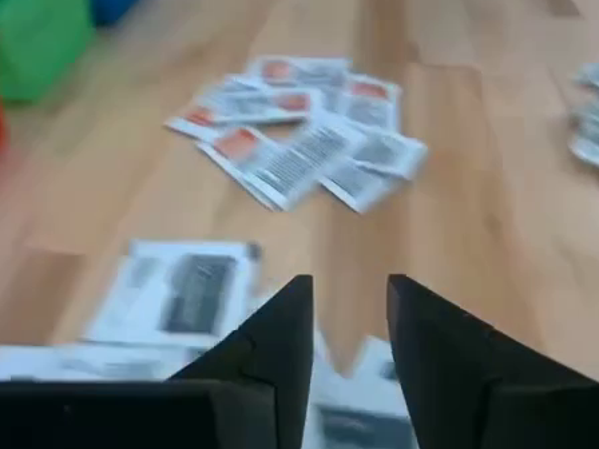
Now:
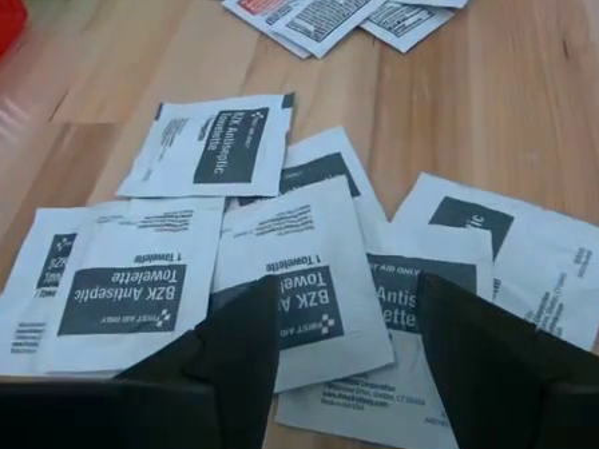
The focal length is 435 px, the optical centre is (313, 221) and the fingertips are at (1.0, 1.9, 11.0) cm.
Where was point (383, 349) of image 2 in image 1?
out of view
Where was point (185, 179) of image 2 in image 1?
[150, 326]
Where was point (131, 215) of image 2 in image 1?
[96, 361]
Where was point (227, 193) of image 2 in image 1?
[190, 343]
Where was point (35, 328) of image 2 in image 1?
out of view
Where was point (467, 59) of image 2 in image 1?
[412, 227]
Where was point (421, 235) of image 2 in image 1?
[372, 387]
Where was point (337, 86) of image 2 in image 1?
[299, 241]
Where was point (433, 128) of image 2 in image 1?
[382, 292]
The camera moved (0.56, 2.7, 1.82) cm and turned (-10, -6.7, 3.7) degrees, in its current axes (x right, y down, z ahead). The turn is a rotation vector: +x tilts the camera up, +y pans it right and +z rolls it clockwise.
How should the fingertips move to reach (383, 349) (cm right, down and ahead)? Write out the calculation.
In image 1: out of view, so can't triangulate
Depth ≈ 10.7 cm
Right of the camera = (x − centre x) × depth ÷ focal length = (383 − 313) × 10.7 ÷ 435 = 1.7 cm
Down from the camera = (y − centre y) × depth ÷ focal length = (349 − 221) × 10.7 ÷ 435 = 3.1 cm
From the fingertips = (right, down, depth) − fingertips = (1.7, 3.1, 10.7) − (1.0, 1.9, 11.0) = (0.7, 1.2, -0.3) cm
Is that point where the fingertips would close? maybe
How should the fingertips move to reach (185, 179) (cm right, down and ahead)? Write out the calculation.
In image 1: (150, 326)
Lens distortion: small
Without the rotation = (150, 326) rotated by (10, 6.7, -3.7) degrees = (214, 254)
Parallax in y = 254 − 179 = 75 px
Pixels from centre = 254 − 221 = 33 px
Depth = (focal length × move down − pixels from centre × move ahead) ÷ parallax = (435 × 2.7 − 33 × 1.82) ÷ 75 = (1174.5 − 60.06) ÷ 75 = 1114.44 ÷ 75 = 14.9 cm
Right of the camera = (x − centre x) × depth ÷ focal length = (185 − 313) × 14.9 ÷ 435 = -4.4 cm
Down from the camera = (y − centre y) × depth ÷ focal length = (179 − 221) × 14.9 ÷ 435 = -1.4 cm
From the fingertips = (right, down, depth) − fingertips = (-4.4, -1.4, 14.9) − (1.0, 1.9, 11.0) = (-5.4, -3.3, 3.9) cm
Is that point where the fingertips would close? no
